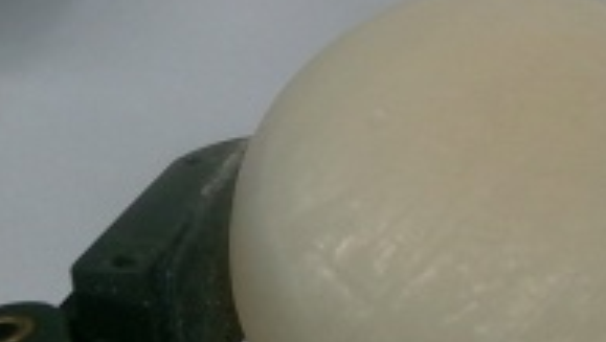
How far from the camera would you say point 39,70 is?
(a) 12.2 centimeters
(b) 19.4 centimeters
b
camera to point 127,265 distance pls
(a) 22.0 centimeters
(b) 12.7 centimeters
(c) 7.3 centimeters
c
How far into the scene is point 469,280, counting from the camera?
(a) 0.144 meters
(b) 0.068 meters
b
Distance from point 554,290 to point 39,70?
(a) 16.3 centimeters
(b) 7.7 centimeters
a
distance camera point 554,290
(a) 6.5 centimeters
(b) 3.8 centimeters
a
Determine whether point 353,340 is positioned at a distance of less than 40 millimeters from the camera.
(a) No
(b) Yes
a
